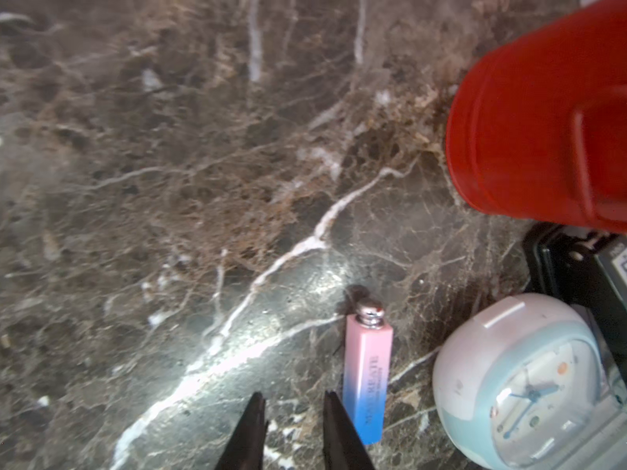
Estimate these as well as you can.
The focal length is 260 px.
range the spot at (549, 280) to the spot at (146, 445) (millimeters): 269
camera range to the spot at (146, 445) (millimeters): 141
more remote of the spot at (525, 293) and the spot at (223, 228): spot at (525, 293)
Euclidean the spot at (531, 222)–the spot at (525, 293) (millimeters): 48
